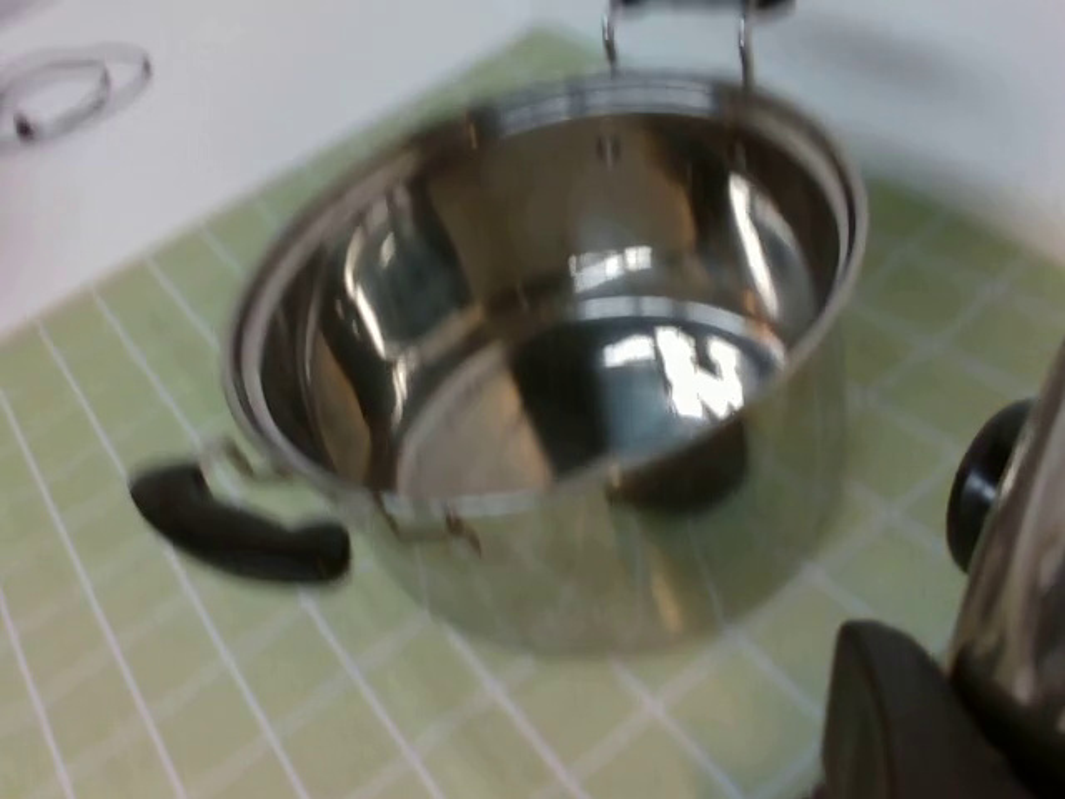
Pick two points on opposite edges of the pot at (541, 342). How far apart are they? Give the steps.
True span ≈ 24.4 cm
Edges: (375, 160), (694, 631)
Apparent span = √((694 - 375)² + (631 - 160)²) = 569 px
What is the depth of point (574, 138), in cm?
46.4
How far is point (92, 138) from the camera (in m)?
0.781
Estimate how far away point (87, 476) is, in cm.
53.2
